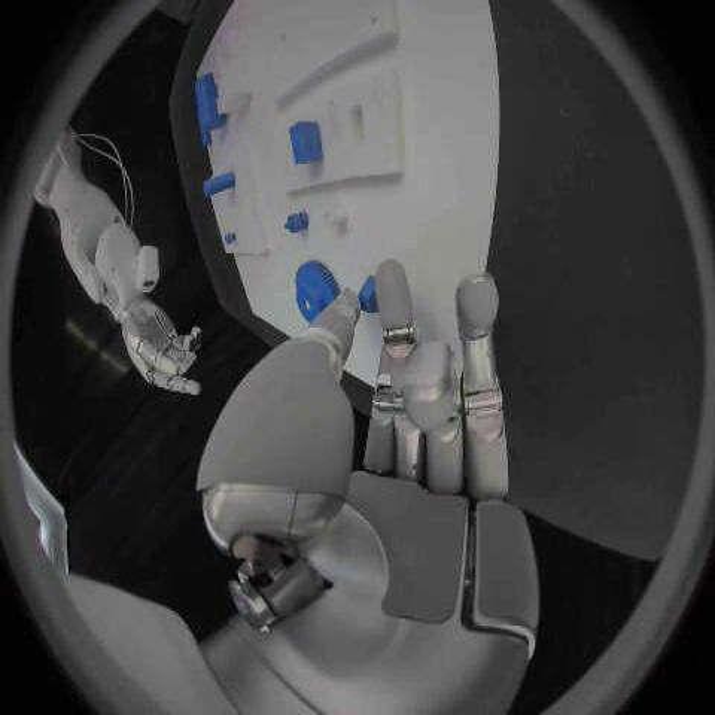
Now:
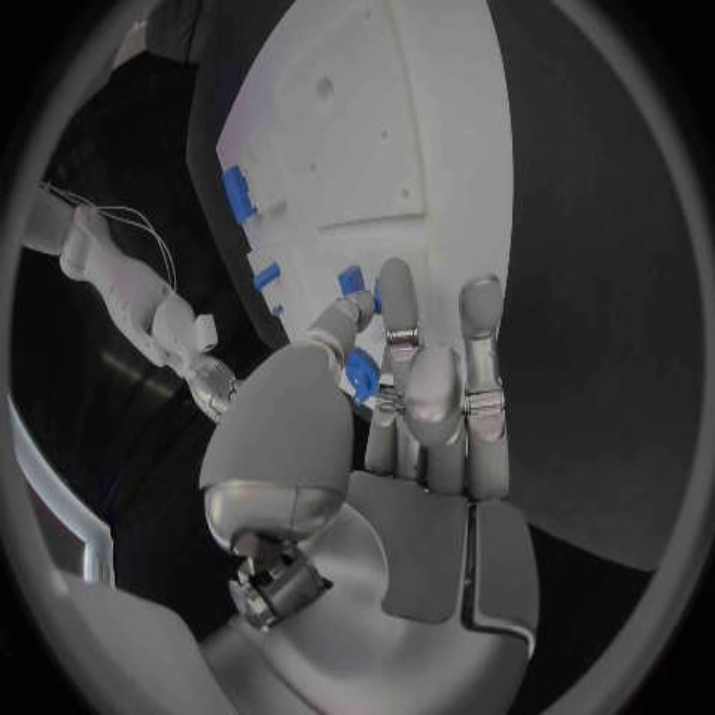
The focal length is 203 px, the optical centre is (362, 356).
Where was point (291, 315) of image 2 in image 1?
[243, 241]
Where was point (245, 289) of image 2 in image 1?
[207, 240]
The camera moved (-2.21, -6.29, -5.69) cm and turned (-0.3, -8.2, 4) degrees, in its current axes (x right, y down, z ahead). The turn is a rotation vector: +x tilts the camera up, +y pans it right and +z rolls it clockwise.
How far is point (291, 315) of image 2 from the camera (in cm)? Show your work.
Match in image 1: (243, 241)
Lens distortion: too large to triangulate
Depth ≈ 30.7 cm
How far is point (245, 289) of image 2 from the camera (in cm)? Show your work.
Match in image 1: (207, 240)
Lens distortion: too large to triangulate
Depth ≈ 51.1 cm
